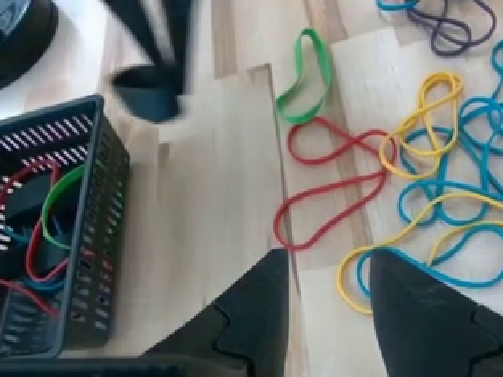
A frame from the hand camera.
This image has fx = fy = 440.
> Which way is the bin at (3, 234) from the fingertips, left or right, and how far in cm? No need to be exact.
I'd say 21 centimetres left.
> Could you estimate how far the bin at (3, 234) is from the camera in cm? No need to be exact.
It's roughly 30 centimetres from the lens.
